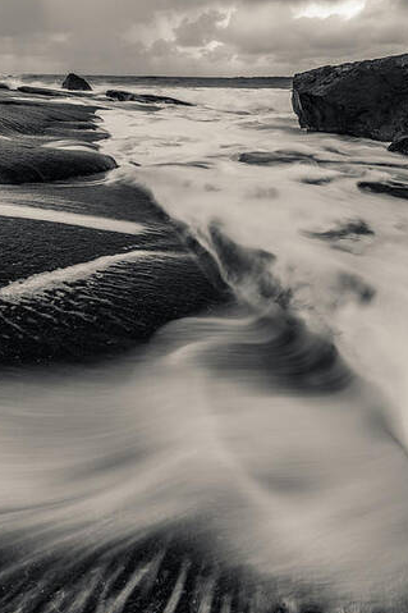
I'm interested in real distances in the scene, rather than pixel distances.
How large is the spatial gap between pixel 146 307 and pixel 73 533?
1.28 m

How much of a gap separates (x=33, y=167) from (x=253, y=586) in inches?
172

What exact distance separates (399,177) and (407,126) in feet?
11.3

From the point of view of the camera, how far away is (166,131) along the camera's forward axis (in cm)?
981

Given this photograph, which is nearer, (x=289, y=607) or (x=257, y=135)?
(x=289, y=607)

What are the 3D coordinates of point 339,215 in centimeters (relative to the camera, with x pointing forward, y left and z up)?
(420, -128, 86)

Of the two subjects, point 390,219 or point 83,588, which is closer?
point 83,588

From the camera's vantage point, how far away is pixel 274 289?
119 inches

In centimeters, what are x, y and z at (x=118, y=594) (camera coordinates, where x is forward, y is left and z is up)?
(135, 21, -72)

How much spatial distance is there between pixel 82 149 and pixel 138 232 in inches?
128

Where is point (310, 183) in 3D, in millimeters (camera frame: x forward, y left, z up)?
(5211, -1247, 1452)

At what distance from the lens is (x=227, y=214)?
410cm

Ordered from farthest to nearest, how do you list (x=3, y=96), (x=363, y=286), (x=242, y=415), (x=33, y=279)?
(x=3, y=96)
(x=363, y=286)
(x=33, y=279)
(x=242, y=415)

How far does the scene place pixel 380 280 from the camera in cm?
307

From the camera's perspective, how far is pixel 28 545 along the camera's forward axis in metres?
1.49

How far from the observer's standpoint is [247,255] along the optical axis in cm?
339

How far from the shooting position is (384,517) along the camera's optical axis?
1.66 metres

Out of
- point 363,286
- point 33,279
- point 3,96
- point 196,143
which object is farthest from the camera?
point 3,96

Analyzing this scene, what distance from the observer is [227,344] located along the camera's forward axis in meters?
2.52

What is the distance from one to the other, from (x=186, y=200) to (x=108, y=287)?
6.76 ft

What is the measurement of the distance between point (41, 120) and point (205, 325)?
7.62 meters

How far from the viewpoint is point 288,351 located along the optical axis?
2.51m

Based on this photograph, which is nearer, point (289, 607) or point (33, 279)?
point (289, 607)
